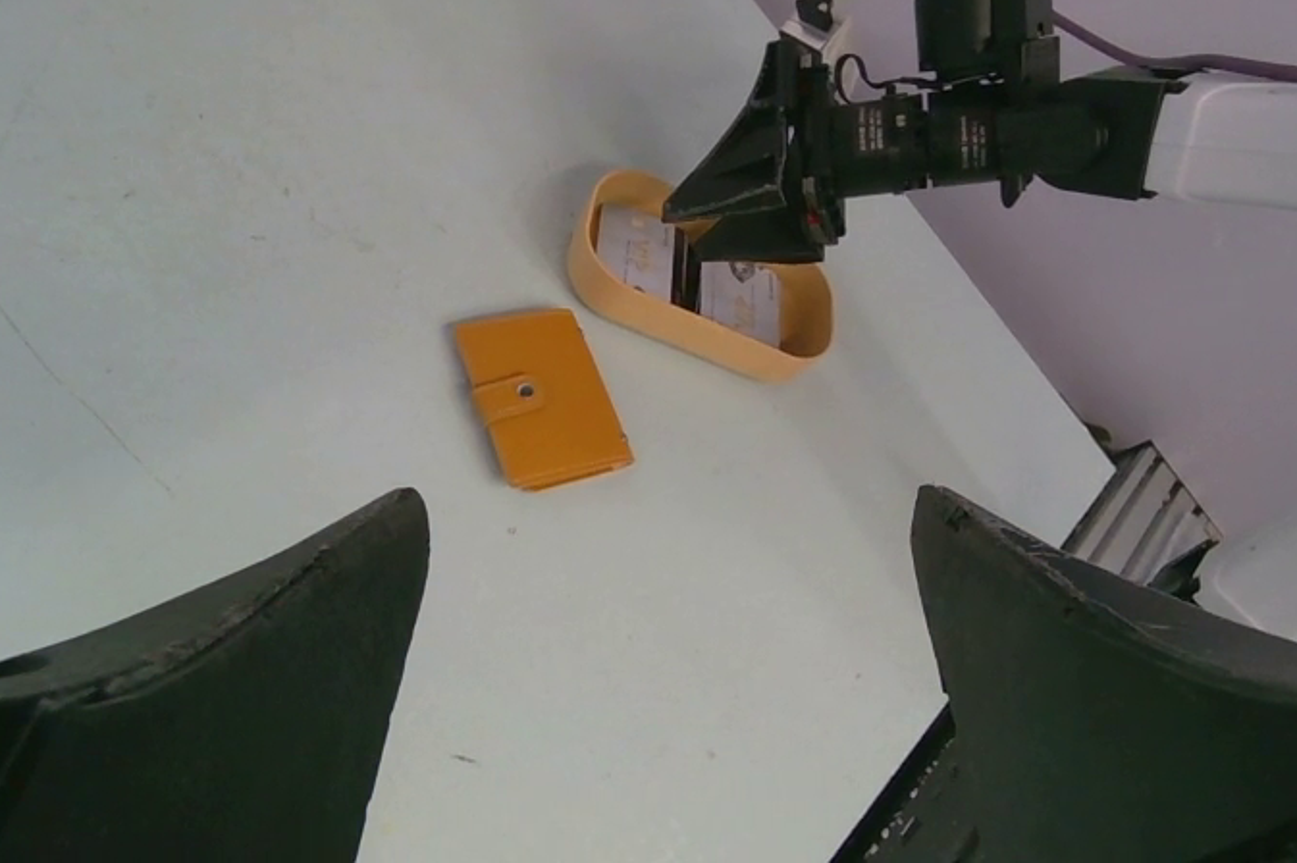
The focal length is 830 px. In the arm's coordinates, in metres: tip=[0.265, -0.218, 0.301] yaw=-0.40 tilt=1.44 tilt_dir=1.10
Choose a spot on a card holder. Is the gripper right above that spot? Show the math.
Card holder: pixel (544, 409)
Where the gripper would land: (373, 739)
Offset right in the image: about 0.061 m
Offset up in the image: about 0.180 m
Image right, in the arm's axes = (cos(yaw), sin(yaw)) = (cos(-0.40), sin(-0.40)) = (0.921, -0.389)
Image up, in the arm's axes = (-sin(yaw), cos(yaw)) = (0.389, 0.921)
Move = offset right * image right + offset up * image up = 0.061 * (0.921, -0.389) + 0.180 * (0.389, 0.921) = (0.126, 0.142) m
Goal = tip + move = (0.265, -0.218) + (0.126, 0.142) = (0.391, -0.076) m
Length of the move = sqrt(0.126^2 + 0.142^2) = 0.190 m
Lined up (within 0.02 m)? 0.190 >= 0.02, so no
